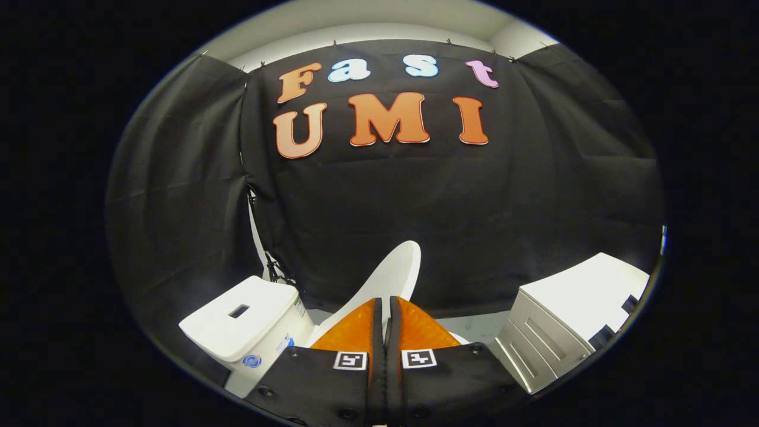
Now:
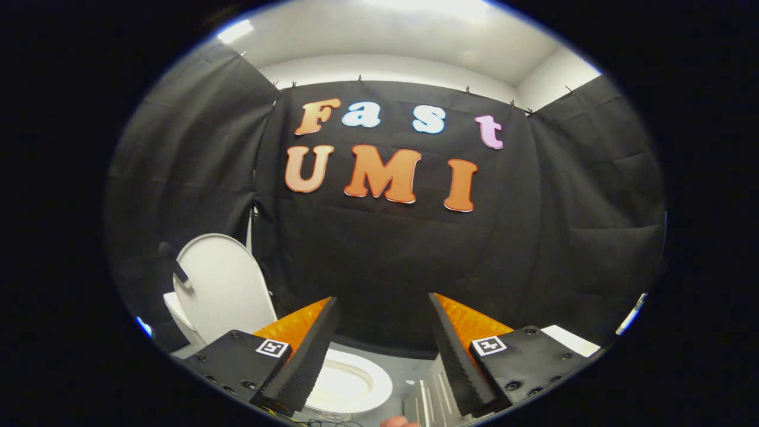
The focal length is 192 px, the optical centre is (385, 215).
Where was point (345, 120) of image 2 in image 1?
[331, 78]
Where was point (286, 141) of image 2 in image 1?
[268, 114]
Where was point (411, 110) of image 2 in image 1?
[401, 59]
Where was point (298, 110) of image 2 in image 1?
[275, 82]
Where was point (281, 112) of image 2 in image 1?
[255, 90]
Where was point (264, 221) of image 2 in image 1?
[264, 202]
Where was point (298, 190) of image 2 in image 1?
[296, 156]
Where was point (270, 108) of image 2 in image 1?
[242, 90]
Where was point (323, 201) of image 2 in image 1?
[328, 159]
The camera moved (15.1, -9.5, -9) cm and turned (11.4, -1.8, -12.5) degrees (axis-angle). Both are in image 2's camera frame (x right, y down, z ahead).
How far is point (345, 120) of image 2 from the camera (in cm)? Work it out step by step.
Match in image 1: (331, 78)
Lens distortion: too large to triangulate
Estimated depth ~ 103.5 cm
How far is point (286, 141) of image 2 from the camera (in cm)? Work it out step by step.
Match in image 1: (268, 114)
Lens distortion: too large to triangulate
Estimated depth ~ 110.2 cm
